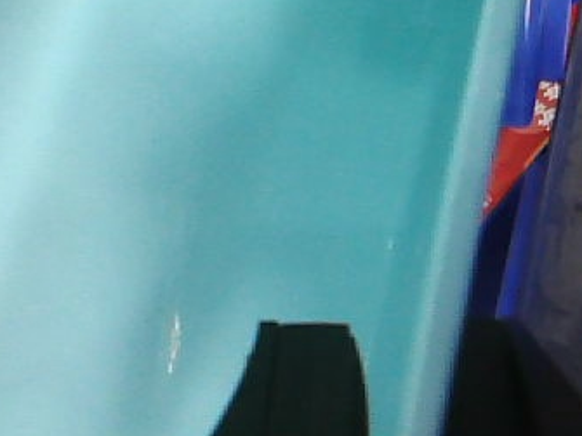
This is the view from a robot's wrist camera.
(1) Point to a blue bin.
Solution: (89,105)
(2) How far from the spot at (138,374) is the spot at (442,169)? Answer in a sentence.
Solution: The estimated distance from the spot at (138,374) to the spot at (442,169) is 8.9 cm.
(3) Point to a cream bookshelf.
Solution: No cream bookshelf in view, so I can't say.
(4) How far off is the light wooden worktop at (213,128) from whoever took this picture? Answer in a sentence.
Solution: I don't see a light wooden worktop.
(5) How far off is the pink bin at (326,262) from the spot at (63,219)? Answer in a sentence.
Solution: I'd need a view that shows the pink bin, and this one doesn't.
